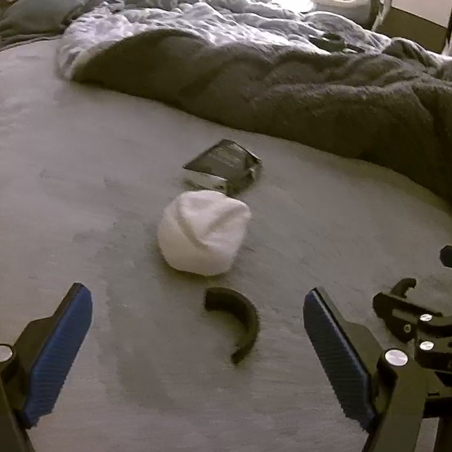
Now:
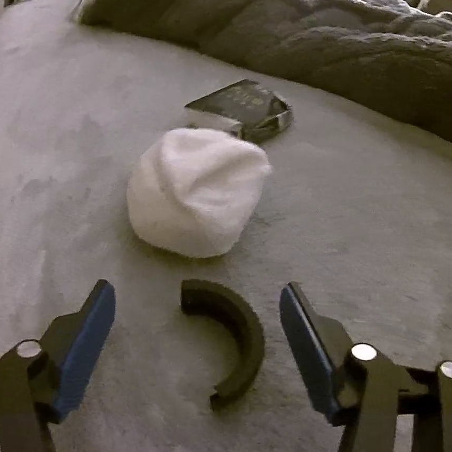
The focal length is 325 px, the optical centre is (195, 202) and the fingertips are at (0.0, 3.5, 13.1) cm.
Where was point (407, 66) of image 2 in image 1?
[351, 114]
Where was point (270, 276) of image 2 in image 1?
[258, 283]
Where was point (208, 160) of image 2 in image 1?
[213, 215]
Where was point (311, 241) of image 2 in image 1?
[283, 258]
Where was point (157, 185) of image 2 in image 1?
[181, 232]
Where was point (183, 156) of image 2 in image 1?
[197, 213]
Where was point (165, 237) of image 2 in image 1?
[189, 264]
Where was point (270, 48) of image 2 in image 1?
[241, 107]
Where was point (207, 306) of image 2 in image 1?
[221, 304]
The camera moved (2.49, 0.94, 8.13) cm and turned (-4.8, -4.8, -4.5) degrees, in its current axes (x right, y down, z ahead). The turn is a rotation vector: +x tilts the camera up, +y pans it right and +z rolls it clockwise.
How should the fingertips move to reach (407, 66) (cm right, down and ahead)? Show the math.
In image 1: (351, 114)
Lens distortion: too large to triangulate
Depth ≈ 22.7 cm
Right of the camera ≈ 19.2 cm
Down from the camera ≈ -12.3 cm
From the fingertips = (right, down, depth) - fingertips = (19.2, -12.3, 22.7) - (0.0, 3.5, 13.1) = (19.2, -15.8, 9.6) cm
Between the fingers? no
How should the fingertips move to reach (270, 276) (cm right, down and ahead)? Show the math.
In image 1: (258, 283)
Lens distortion: too large to triangulate
Depth ≈ 14.4 cm
Right of the camera = (x - centre x) × depth / focal length = (270 - 195) × 14.4 / 325 = 3.3 cm
Down from the camera = (y - centre y) × depth / focal length = (276 - 202) × 14.4 / 325 = 3.3 cm
From the fingertips = (right, down, depth) - fingertips = (3.3, 3.3, 14.4) - (0.0, 3.5, 13.1) = (3.3, -0.2, 1.3) cm
Between the fingers? maybe
